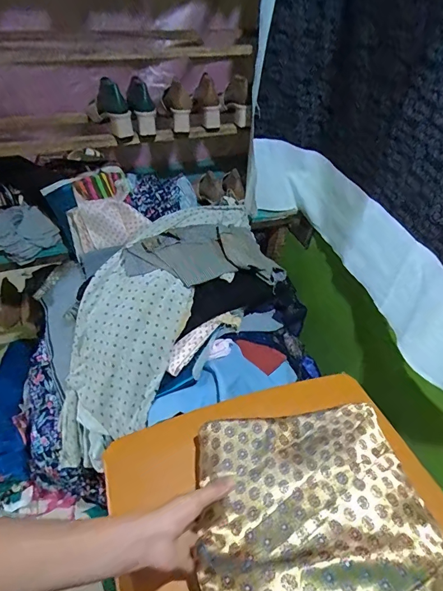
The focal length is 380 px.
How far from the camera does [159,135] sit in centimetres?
103.7

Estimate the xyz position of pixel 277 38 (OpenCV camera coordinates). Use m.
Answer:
(0.141, -0.640, 0.952)

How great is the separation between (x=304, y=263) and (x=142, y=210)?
2.016 ft

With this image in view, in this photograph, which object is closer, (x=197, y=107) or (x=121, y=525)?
(x=121, y=525)

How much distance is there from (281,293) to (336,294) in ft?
1.01

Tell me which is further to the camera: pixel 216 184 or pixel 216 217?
pixel 216 184

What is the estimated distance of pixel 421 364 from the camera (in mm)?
837

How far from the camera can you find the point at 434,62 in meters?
0.73

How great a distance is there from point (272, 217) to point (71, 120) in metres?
0.67

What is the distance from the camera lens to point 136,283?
0.88 metres

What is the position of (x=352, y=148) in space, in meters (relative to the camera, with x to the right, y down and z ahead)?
(0.334, -0.374, 0.973)

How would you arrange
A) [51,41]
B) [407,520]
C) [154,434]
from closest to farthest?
[407,520] < [154,434] < [51,41]

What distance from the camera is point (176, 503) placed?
0.43 m

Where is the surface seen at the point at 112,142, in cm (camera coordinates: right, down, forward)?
(-29.5, -41.5, 103.1)

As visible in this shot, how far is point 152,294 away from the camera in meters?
0.86

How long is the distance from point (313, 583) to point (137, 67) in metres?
1.24

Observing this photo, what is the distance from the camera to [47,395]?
3.405ft

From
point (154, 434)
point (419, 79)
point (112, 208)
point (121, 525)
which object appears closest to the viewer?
point (121, 525)

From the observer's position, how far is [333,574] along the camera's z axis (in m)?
0.41

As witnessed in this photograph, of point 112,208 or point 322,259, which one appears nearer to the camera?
point 112,208

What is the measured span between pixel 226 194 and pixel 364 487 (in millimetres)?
866

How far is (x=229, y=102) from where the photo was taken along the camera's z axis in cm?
110.2

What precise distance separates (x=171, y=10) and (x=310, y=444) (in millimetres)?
1249
